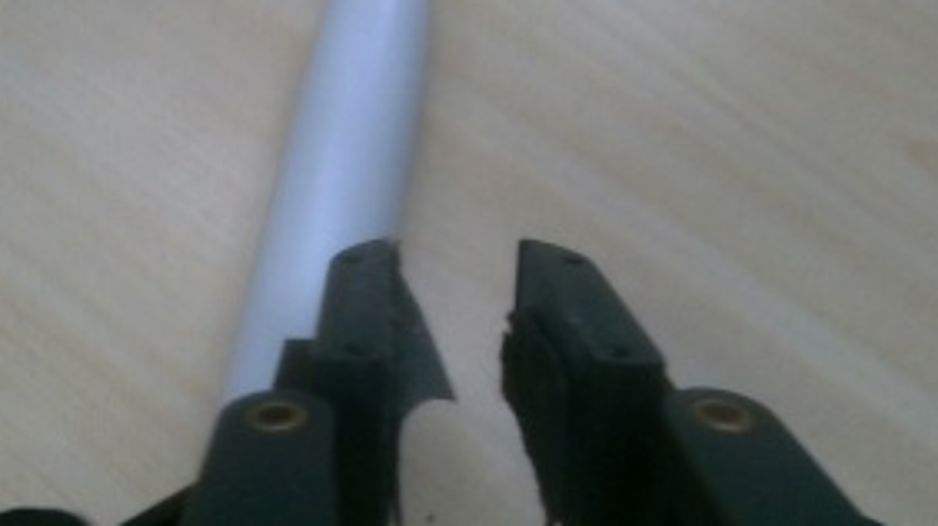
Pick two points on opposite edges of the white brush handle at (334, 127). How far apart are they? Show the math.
True span ≈ 2.6 cm
Endpoints: (293, 117), (412, 148)
Apparent span = √((412 - 293)² + (148 - 117)²) = 123 px
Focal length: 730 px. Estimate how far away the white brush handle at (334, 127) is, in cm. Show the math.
Distance from the camera = focal length × true span / apparent span = 730 × 2.6 / 123 = 15.4 cm
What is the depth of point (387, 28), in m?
0.158
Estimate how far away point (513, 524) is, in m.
0.138
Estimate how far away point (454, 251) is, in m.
0.156
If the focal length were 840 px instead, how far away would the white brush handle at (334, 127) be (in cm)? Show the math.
Distance from the camera = focal length × true span / apparent span = 840 × 2.6 / 123 = 17.8 cm
